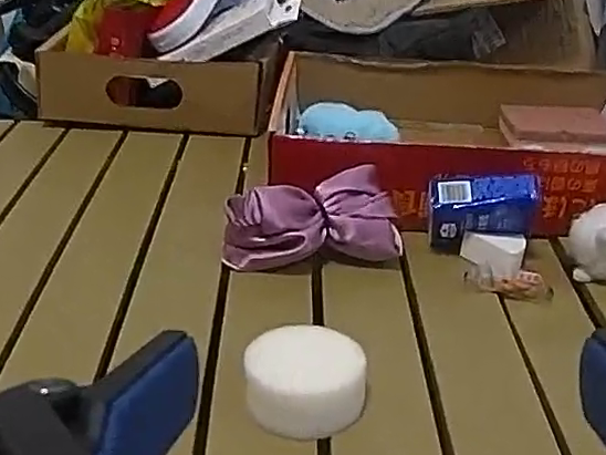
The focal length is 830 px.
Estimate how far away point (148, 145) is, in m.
0.73
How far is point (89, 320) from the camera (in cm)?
46.0
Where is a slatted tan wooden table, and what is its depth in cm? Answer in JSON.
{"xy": [43, 224], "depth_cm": 56.7}
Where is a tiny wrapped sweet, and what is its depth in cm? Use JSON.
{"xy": [510, 285], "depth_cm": 53.2}
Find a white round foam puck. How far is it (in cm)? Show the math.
Position in the image: (305, 379)
Edge pixels: (244, 383), (367, 383)
Apparent size = 367 - 244 = 123 px
Real size ≈ 5.9 cm
Depth = focal length * real size / apparent size = 830 * 5.9 / 123 = 39.8 cm
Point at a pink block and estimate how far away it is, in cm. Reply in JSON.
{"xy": [560, 124], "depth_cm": 75.7}
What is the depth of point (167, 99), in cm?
74.9
